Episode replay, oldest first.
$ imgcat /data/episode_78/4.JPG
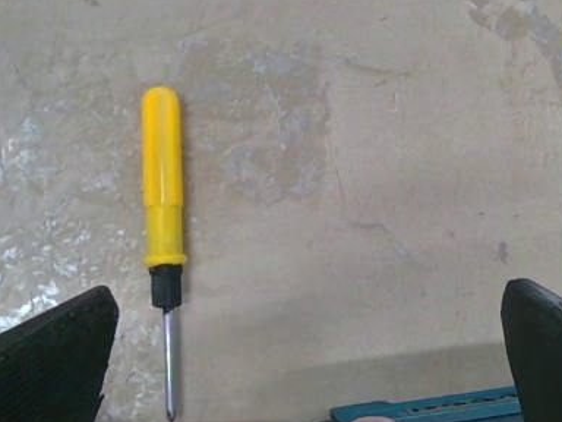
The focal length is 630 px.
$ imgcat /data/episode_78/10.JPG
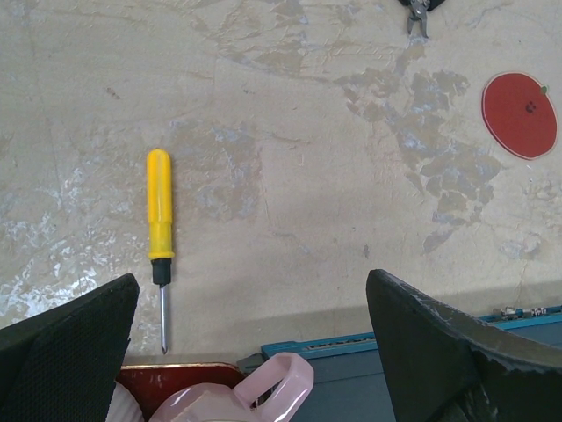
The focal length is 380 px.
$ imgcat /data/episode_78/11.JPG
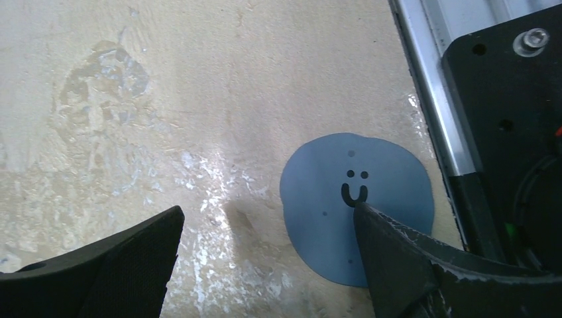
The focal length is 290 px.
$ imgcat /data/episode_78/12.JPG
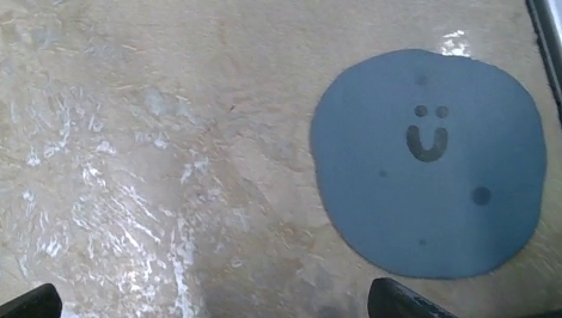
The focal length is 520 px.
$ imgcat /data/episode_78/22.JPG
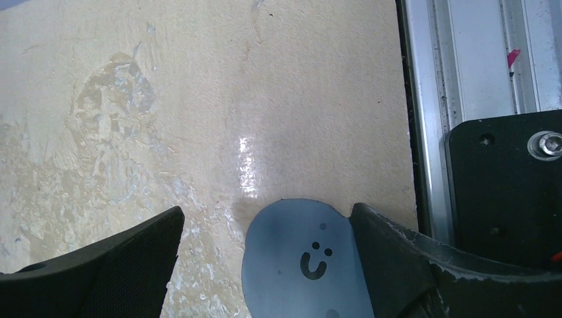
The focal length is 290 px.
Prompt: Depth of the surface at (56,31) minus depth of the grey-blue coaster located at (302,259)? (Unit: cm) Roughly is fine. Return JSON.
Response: {"value_cm": 6}

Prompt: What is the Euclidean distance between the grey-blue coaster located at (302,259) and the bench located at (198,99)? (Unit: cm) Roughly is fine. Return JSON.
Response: {"value_cm": 11}

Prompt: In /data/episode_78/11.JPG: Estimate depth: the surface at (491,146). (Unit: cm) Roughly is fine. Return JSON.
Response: {"value_cm": 14}

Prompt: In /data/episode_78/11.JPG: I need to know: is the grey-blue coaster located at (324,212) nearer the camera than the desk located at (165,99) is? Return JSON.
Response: {"value": true}

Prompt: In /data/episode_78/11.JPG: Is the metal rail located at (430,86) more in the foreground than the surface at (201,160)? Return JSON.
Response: {"value": true}

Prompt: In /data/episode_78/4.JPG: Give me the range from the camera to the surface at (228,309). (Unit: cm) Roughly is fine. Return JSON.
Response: {"value_cm": 29}

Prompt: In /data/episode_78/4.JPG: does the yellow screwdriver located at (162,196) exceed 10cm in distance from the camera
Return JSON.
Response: {"value": true}

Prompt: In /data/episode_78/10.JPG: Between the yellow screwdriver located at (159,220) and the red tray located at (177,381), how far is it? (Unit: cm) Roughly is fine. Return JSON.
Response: {"value_cm": 11}

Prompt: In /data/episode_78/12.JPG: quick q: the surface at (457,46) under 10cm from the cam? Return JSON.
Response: {"value": false}

